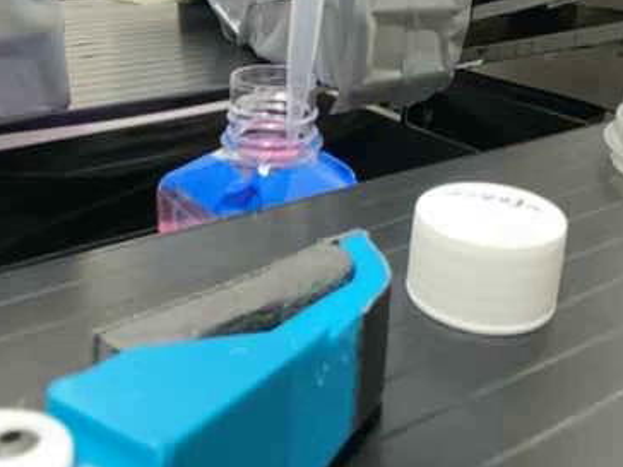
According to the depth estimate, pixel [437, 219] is 0.196 meters from the camera.
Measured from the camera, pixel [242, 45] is 0.480 meters away.
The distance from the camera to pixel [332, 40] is 0.381 meters.
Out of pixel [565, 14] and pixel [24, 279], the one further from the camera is pixel [565, 14].
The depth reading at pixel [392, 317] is 0.200 meters.
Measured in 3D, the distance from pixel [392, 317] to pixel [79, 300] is 0.083 meters.
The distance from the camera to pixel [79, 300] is 0.199 meters.
